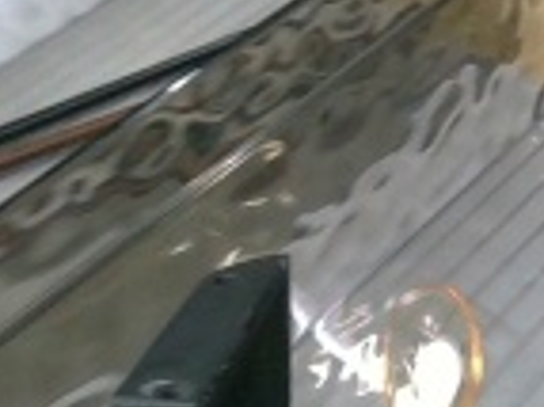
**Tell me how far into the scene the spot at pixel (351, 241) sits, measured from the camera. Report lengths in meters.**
0.243 meters

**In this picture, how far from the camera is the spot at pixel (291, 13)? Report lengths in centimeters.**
20.9 centimeters

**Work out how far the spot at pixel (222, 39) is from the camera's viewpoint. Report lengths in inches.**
12.6 inches

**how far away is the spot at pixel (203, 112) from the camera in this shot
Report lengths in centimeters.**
20.5 centimeters

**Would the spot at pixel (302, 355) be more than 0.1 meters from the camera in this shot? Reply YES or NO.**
YES

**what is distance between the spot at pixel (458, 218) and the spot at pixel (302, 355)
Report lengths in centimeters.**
6.4 centimeters

